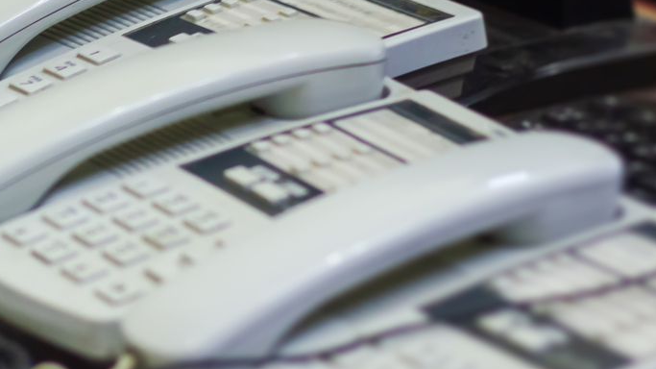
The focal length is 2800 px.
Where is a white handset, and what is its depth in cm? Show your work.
Position in the image: (373, 243)
Opposite edges: (126, 338), (609, 151)
Apparent span = √((609 − 126)² + (338 − 151)²) = 518 px
Physical span ≈ 15.4 cm
Depth = focal length × physical span / apparent span = 2800 × 15.4 / 518 = 83.2 cm
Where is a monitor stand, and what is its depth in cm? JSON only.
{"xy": [557, 31], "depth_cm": 110.1}
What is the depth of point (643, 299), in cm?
82.6
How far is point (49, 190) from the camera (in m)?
0.924
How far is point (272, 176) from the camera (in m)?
0.915
